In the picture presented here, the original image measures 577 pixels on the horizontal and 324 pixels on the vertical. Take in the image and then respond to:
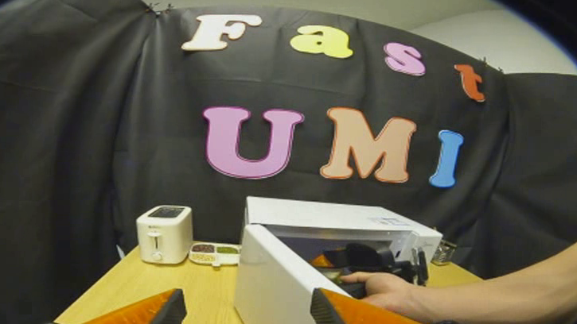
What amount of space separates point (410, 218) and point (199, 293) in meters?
0.822

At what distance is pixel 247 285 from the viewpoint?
38.6cm

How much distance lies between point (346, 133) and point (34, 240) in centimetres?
103.0

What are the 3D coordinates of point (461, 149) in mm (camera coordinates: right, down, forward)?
(765, -94, 926)

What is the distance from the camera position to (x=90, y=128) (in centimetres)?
58.8

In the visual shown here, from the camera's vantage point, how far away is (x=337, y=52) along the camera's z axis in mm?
834

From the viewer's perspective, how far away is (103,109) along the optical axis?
62.5 cm

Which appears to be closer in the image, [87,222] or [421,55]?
[87,222]

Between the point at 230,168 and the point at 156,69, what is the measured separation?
46.7 centimetres

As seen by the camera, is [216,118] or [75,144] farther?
[216,118]

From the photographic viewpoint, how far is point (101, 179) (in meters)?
0.656

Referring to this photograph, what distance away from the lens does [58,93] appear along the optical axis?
1.472ft

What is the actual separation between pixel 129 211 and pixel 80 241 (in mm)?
210

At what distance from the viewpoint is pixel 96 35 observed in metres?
0.521

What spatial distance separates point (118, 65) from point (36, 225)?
62.0cm

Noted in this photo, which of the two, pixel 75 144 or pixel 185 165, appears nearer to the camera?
pixel 75 144

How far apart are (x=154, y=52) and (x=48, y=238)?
0.760 m

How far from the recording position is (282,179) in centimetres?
81.8

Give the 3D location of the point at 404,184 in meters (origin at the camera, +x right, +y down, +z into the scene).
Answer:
(0.449, 0.083, 0.902)

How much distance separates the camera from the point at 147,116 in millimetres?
723

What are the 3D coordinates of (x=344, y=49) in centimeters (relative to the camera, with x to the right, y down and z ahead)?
(21.6, -47.3, 83.8)
